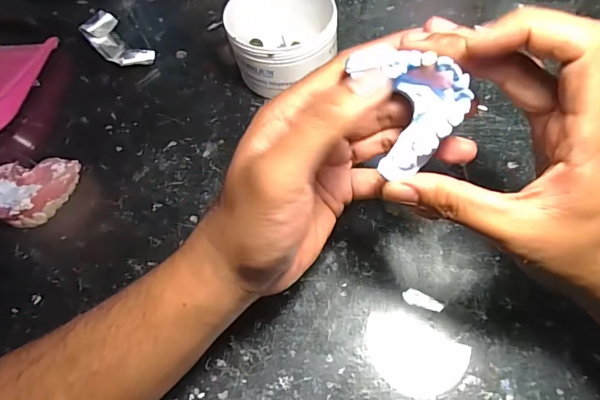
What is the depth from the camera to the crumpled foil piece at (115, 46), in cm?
39.9
